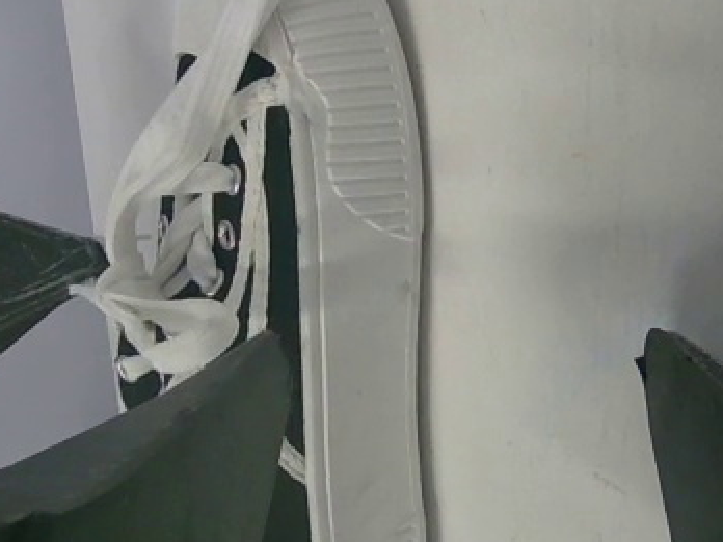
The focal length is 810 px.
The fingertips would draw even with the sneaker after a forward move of 2.6 inches.
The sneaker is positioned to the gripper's left.
